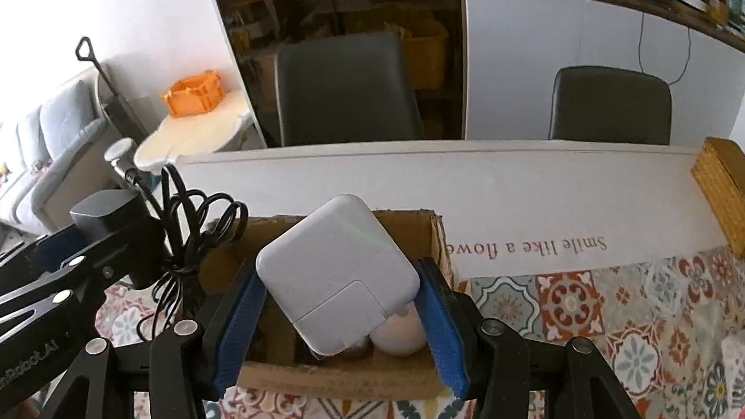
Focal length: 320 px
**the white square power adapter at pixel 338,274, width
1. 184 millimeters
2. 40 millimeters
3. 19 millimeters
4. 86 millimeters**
2. 40 millimeters

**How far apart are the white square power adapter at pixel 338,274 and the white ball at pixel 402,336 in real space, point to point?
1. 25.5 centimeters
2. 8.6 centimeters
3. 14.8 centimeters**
1. 25.5 centimeters

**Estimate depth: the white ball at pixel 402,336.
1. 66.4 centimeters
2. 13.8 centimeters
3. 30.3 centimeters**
3. 30.3 centimeters

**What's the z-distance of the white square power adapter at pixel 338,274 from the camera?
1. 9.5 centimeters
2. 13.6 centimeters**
1. 9.5 centimeters

